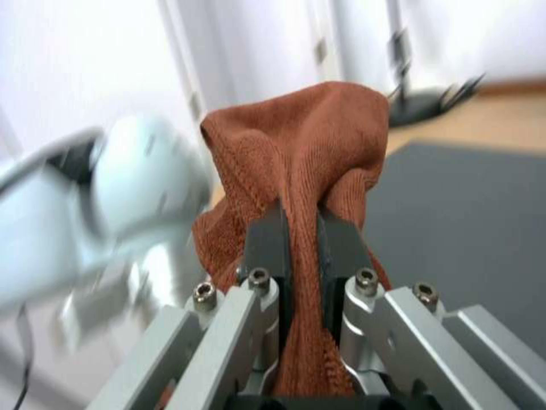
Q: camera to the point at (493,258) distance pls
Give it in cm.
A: 26.3
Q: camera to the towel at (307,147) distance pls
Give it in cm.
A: 13.7
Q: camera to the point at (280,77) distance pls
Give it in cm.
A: 94.0
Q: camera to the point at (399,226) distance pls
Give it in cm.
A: 34.8
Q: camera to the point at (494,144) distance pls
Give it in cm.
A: 43.8
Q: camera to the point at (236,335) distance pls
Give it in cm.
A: 6.6
